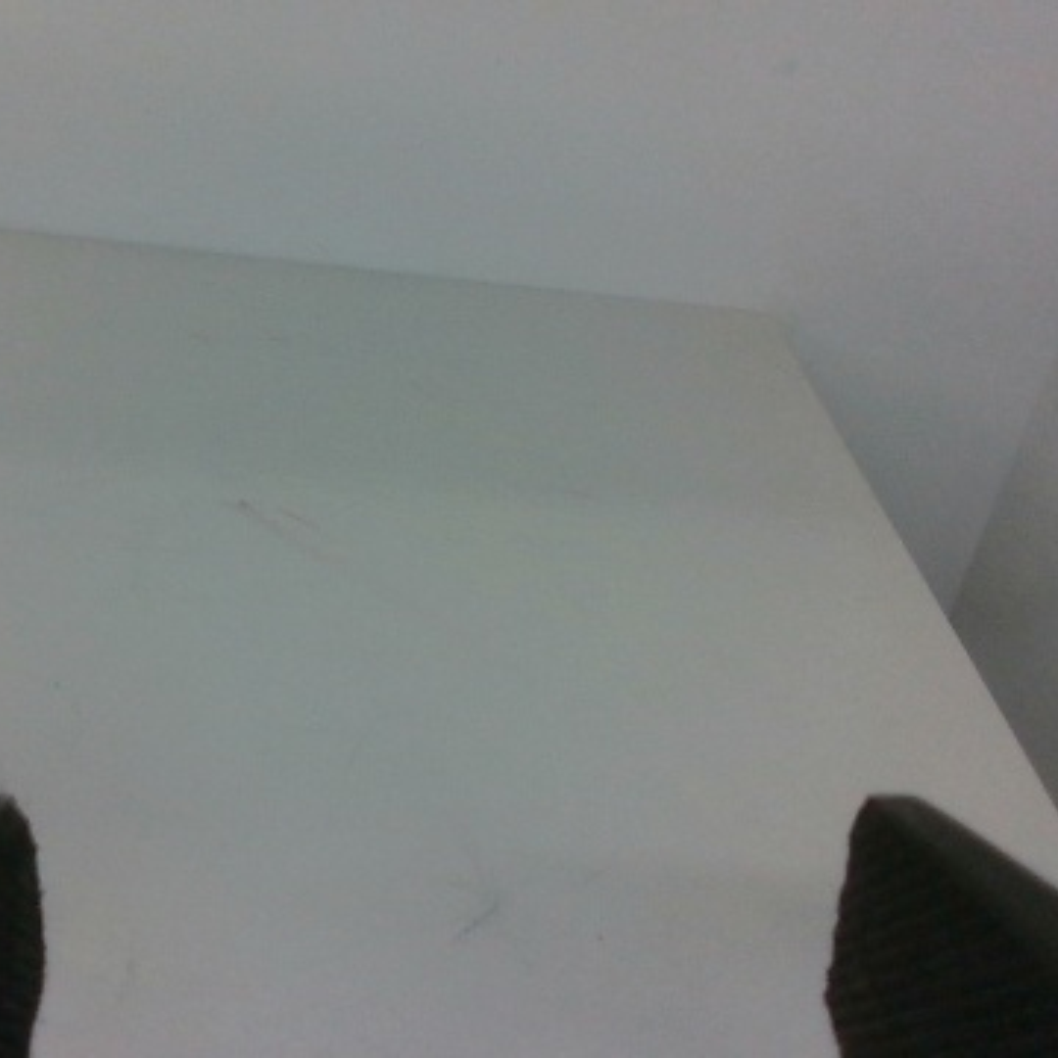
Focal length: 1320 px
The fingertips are 141mm off the tabletop.
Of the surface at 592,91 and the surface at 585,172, the surface at 592,91 is higher.
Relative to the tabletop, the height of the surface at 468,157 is 58mm.
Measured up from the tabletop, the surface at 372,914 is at 0mm.
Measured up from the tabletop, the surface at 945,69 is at 119mm.
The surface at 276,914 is 0mm above the tabletop.
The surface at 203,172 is 38mm above the tabletop.
